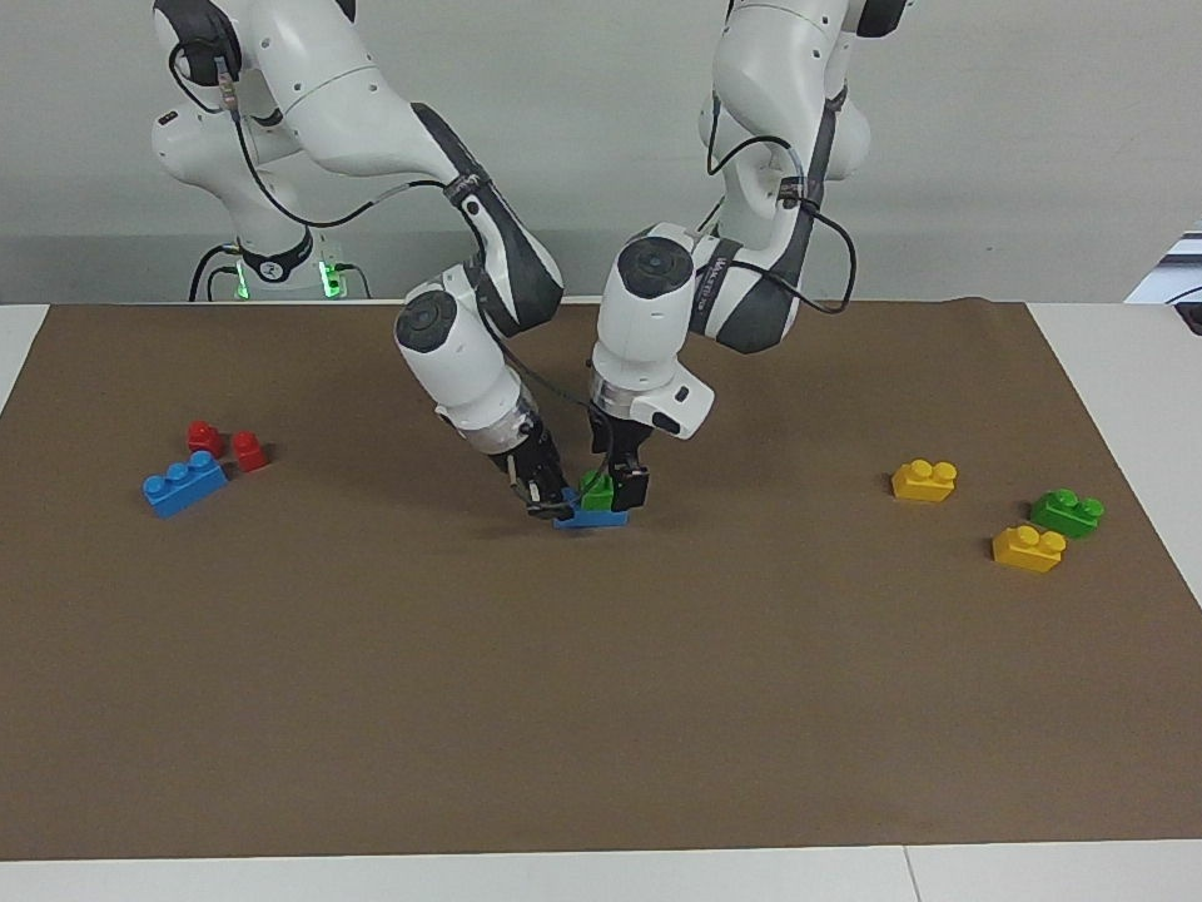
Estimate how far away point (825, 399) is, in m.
1.13
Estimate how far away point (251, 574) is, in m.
0.96
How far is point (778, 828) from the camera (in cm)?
79.5
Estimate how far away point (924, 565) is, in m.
0.98
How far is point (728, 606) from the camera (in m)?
0.94
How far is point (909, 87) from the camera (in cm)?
165.0
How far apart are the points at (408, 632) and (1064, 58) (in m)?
1.79
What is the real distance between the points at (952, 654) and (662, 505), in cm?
38.0
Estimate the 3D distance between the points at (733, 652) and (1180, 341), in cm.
96.4
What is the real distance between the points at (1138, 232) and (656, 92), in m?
1.39
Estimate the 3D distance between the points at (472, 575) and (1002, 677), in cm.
63.5
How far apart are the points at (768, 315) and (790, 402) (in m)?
0.42
